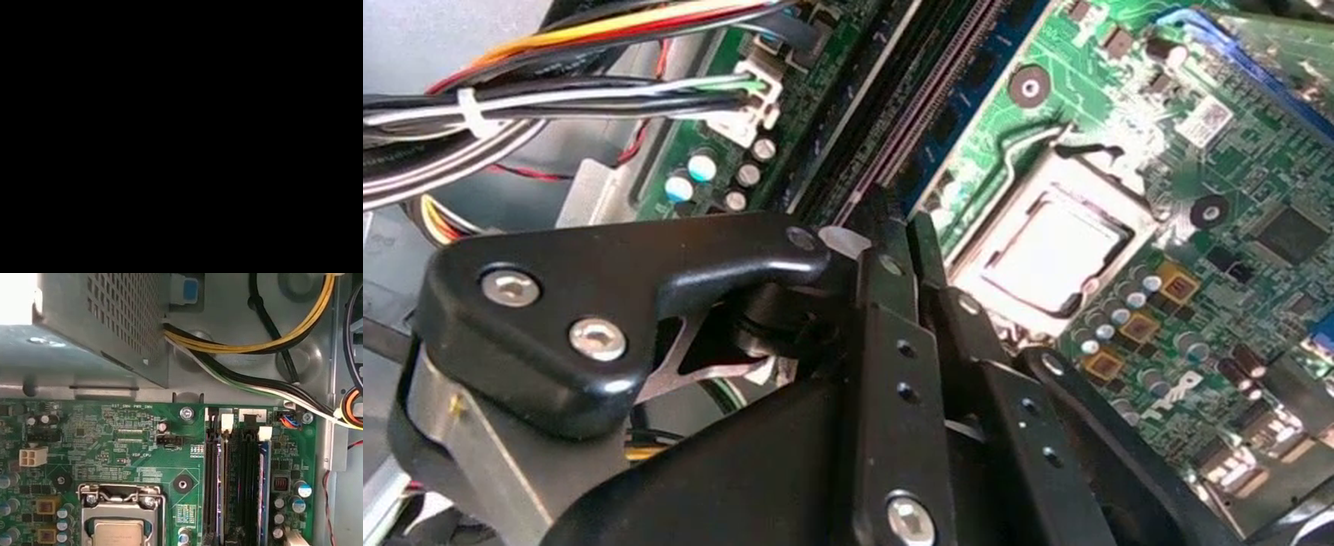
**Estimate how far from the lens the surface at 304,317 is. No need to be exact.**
Approx. 191 mm.

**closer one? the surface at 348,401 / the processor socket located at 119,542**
The surface at 348,401.

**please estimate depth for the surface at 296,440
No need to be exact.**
Approx. 182 mm.

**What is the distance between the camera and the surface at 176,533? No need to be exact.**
Approx. 187 mm.

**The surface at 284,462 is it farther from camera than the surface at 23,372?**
Yes.

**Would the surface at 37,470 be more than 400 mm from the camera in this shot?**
No.

